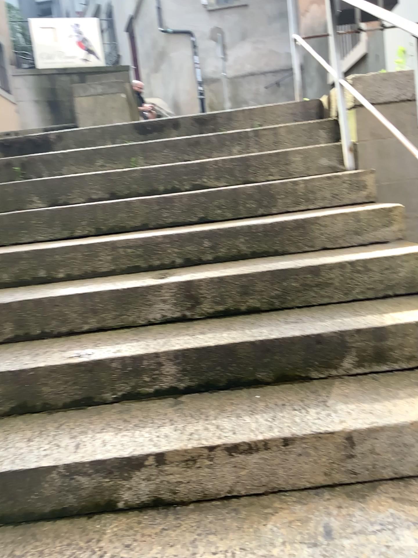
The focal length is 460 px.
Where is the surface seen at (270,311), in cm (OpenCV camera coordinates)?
(24, 13, 179)

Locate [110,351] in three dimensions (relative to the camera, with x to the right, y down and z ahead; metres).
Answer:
(-0.33, 0.24, 1.56)

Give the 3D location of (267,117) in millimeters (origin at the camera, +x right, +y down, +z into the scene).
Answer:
(402, -1099, 3145)

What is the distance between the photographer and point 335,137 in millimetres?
2698

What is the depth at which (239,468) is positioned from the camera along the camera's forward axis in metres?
1.26

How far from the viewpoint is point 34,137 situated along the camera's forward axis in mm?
3255

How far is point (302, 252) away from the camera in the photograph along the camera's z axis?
81.2 inches

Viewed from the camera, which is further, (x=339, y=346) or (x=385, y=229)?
(x=385, y=229)

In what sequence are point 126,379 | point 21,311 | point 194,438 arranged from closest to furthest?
1. point 194,438
2. point 126,379
3. point 21,311

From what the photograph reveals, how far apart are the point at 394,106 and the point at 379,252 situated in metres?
1.16

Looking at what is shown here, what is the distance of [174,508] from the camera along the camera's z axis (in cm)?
126

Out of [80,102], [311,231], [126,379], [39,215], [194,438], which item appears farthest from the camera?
[80,102]

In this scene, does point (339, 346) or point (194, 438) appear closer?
point (194, 438)

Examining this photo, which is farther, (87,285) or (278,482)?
(87,285)

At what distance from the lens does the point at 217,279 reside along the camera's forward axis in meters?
1.82

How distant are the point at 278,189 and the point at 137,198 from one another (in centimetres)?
75

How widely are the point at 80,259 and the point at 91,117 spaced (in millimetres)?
2941

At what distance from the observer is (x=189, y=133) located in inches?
123

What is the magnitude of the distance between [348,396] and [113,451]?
70cm

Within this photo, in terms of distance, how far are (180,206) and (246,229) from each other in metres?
0.43

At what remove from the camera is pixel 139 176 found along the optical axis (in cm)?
266

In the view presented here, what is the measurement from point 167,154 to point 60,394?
5.82ft

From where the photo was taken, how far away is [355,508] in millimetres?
1169
